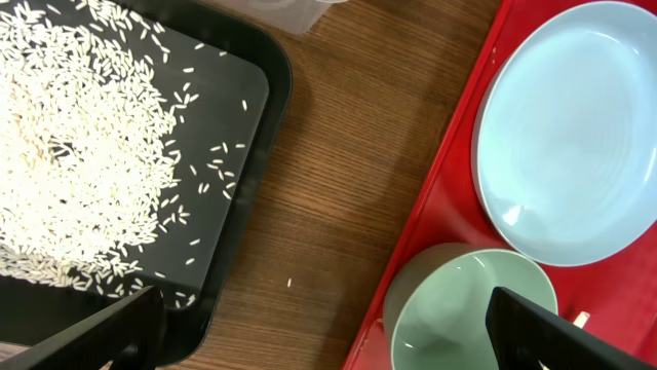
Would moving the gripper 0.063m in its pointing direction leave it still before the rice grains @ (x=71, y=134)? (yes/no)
yes
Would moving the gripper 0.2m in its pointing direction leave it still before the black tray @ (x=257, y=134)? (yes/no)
no
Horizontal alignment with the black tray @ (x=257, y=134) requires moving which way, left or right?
left
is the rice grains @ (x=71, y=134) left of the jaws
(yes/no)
yes
